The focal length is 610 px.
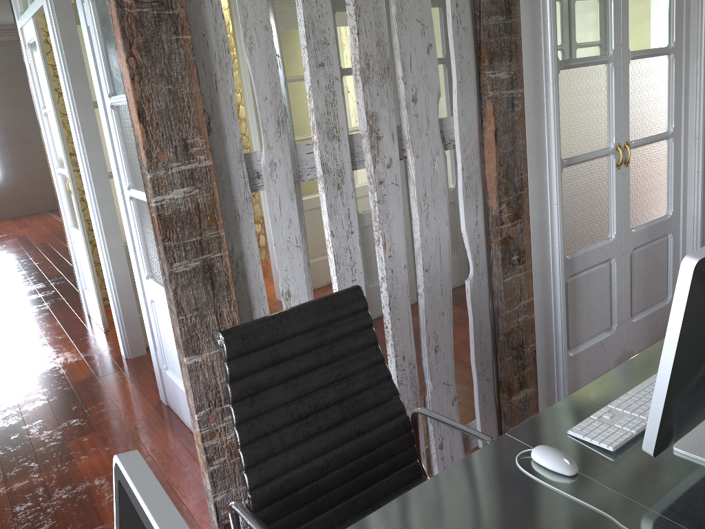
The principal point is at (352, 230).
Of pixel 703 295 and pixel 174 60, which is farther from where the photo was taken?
pixel 174 60

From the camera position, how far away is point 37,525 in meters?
2.43

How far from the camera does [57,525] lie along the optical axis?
2415 mm

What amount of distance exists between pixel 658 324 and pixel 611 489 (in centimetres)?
233

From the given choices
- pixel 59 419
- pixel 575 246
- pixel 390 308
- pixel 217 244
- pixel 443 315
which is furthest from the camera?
pixel 59 419

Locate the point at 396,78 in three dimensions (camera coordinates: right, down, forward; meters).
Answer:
(0.15, -0.51, 2.06)

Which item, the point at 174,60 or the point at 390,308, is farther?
the point at 390,308

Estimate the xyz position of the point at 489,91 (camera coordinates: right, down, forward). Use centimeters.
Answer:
(51, -51, 224)

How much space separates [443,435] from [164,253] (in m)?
1.38

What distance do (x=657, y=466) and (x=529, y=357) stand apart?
1.34 metres

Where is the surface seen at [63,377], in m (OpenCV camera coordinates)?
(-1.78, 0.90, 3.76)

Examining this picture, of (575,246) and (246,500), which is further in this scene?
(575,246)

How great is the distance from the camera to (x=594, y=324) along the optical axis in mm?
2920

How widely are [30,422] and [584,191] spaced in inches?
120

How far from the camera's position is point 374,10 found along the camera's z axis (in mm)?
1950

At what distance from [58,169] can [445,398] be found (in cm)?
344

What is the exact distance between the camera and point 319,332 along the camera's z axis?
1581 mm

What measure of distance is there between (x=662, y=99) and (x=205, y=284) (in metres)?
2.46

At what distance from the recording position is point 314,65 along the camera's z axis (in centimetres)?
185

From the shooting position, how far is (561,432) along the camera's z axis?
1.39m

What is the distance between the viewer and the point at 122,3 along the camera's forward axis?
1482 mm

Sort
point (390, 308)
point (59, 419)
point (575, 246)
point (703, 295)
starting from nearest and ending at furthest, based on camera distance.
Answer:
point (703, 295), point (390, 308), point (575, 246), point (59, 419)

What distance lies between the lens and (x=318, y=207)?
4.73 m
